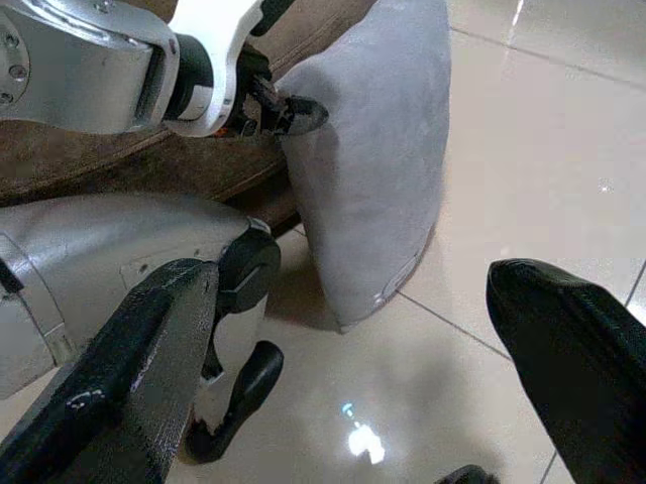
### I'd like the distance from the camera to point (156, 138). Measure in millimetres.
Close to 381 mm.

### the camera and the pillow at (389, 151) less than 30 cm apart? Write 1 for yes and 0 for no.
0

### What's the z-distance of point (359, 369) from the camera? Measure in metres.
It's 0.609 m away.

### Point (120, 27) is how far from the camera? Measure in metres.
Around 0.175 m.

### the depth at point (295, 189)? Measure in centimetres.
It's roughly 42.4 cm from the lens.

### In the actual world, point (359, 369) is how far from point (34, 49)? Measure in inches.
approx 21.6 in

